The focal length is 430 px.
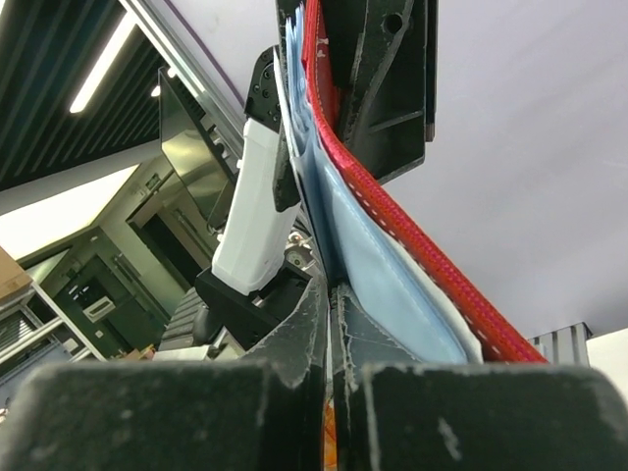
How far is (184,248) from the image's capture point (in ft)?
15.112

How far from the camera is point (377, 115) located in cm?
19.3

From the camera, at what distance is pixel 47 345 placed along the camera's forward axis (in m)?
3.239

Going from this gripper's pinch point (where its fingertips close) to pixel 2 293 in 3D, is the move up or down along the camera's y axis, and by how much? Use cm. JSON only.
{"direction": "down", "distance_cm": 37.8}

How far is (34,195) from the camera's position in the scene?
3.682 metres

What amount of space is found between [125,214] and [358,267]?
4.764 m

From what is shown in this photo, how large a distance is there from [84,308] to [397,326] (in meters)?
4.836

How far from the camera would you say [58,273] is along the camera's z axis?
4276 millimetres

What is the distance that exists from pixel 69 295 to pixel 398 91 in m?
4.810

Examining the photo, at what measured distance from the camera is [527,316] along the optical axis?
67.7 centimetres

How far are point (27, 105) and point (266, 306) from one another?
3.222 m

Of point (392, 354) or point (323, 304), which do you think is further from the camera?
point (323, 304)

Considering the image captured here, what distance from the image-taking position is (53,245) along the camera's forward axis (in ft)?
14.245

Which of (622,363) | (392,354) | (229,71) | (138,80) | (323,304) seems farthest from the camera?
(138,80)

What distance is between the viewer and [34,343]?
10.270 feet

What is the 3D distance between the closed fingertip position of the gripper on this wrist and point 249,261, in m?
0.266

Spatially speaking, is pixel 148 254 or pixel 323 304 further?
pixel 148 254

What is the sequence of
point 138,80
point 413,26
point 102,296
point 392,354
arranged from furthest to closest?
point 102,296
point 138,80
point 413,26
point 392,354

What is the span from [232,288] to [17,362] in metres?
3.425

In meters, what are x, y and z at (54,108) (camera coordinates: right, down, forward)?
(-1.865, -0.915, 3.128)

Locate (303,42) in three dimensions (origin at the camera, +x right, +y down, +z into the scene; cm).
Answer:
(-0.4, -7.8, 17.2)

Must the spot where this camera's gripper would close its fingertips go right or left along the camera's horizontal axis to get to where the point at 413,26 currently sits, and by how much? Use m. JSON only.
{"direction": "right", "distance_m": 0.038}

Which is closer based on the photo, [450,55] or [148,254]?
[450,55]

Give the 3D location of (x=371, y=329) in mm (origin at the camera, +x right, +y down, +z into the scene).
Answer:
(13, 21, 95)

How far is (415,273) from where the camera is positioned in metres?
0.117

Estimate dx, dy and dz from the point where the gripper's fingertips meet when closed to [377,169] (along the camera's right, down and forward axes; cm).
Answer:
(2.4, -4.9, 5.1)
